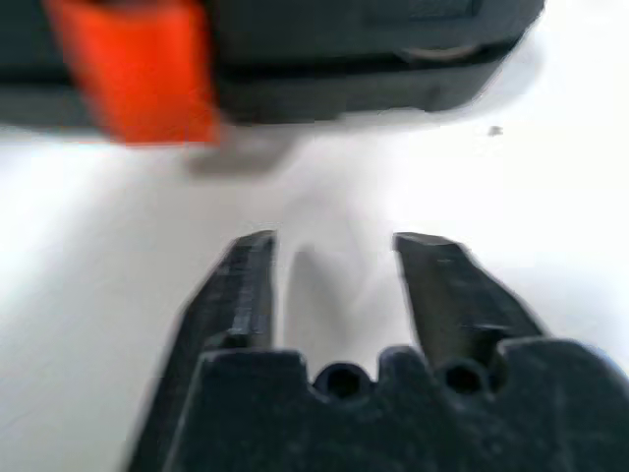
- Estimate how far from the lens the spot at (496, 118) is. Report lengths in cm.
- Roughly 15.2 centimeters.
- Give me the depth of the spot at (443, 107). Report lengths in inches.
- 5.9 inches, roughly.
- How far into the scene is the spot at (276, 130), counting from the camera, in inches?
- Around 5.8 inches.
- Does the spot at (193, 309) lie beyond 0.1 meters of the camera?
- no
